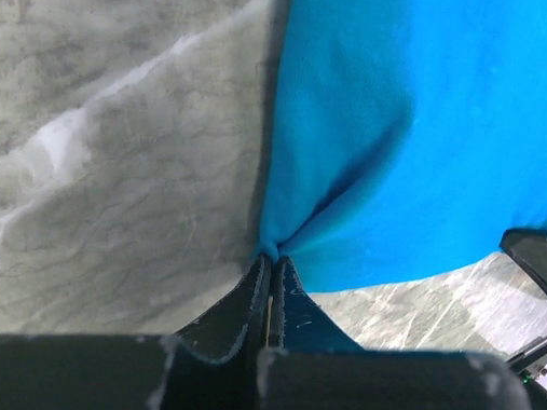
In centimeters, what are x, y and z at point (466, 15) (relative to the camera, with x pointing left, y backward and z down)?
(-6.5, -13.9, -6.3)

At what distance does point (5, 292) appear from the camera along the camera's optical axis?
0.111 meters

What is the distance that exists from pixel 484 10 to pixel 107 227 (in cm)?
14.2

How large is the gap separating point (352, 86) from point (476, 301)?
240 millimetres

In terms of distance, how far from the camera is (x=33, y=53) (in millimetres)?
89

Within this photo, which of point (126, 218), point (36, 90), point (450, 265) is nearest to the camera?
point (36, 90)

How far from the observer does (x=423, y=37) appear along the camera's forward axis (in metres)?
0.128

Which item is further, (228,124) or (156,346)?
(228,124)

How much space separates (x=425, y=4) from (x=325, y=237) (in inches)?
3.18

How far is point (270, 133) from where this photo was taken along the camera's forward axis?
0.130 m

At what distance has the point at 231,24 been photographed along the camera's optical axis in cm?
10.8

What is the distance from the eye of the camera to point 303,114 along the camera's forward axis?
127mm

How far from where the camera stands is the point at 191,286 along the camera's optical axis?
5.66 inches

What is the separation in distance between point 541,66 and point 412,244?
9.6 cm

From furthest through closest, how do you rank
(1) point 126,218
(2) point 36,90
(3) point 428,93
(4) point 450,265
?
(4) point 450,265 → (3) point 428,93 → (1) point 126,218 → (2) point 36,90

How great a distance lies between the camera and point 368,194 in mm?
147

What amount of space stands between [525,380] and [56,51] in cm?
57.2

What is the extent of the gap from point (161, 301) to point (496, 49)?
0.502 feet

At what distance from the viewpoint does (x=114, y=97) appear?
0.333ft

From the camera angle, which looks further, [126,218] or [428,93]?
[428,93]

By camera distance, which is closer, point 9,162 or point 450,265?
point 9,162

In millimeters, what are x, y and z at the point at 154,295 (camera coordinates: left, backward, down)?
(38, -137, 29)

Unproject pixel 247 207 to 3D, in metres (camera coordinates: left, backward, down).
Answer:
(0.008, -0.140, 0.001)
